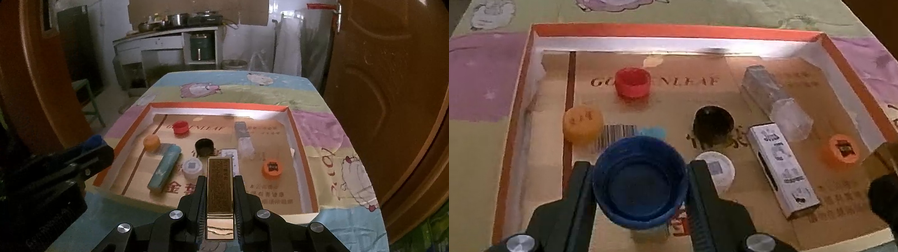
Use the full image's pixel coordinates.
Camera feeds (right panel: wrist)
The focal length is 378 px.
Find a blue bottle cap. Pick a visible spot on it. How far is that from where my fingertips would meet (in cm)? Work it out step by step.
Where the fingertips would meet: pixel (642, 171), depth ≈ 13.1 cm
Blue bottle cap: pixel (639, 180), depth ≈ 11.7 cm
Forward = object depth - fingertip depth = 11.7 - 13.1 = -1.4 cm
Right of the fingertips ≈ -0.1 cm
Down from the fingertips ≈ -0.1 cm
Straight-line distance = sqrt(forward^2 + right^2 + down^2) = sqrt((-1.4)^2 + (-0.1)^2 + (-0.1)^2) = 1.4 cm
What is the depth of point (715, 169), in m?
0.240
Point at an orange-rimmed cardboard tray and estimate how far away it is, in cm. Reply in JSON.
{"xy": [518, 112], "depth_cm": 25.7}
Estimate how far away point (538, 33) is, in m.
0.331
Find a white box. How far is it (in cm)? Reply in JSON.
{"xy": [785, 177], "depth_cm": 24.0}
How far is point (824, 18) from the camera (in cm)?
47.4
